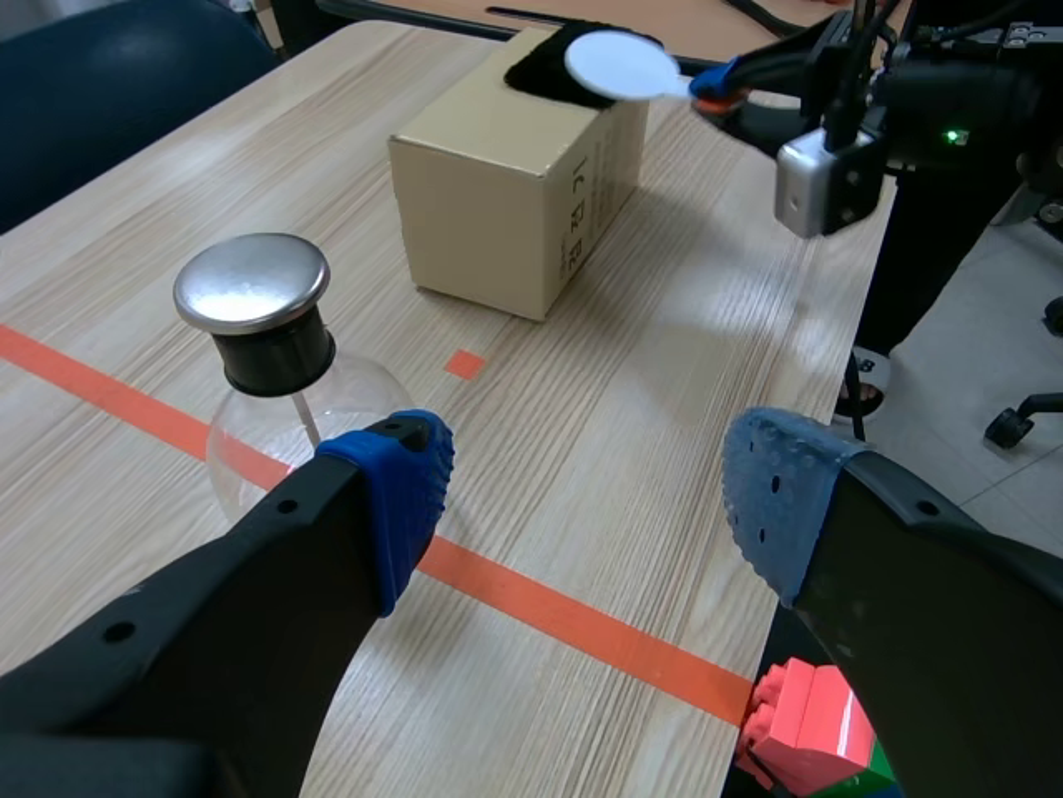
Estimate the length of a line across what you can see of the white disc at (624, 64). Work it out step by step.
True size: about 7.0 cm
Edge pixels: (565, 64), (676, 64)
Apparent size = 676 - 565 = 111 px
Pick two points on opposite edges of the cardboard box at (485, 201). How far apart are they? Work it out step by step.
True size: about 13.9 cm
Edge pixels: (426, 286), (557, 101)
Apparent size = sqrt((557 - 426)^2 + (286 - 101)^2) = 227 px
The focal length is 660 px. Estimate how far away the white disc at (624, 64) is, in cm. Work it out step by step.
Distance = focal length * true size / apparent size = 660 * 7.0 / 111 = 41.6 cm
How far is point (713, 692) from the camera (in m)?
0.274
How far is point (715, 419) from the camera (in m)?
0.364
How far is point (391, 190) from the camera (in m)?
0.510
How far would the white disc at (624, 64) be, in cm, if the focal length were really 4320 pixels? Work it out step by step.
Distance = focal length * true size / apparent size = 4320 * 7.0 / 111 = 272.4 cm
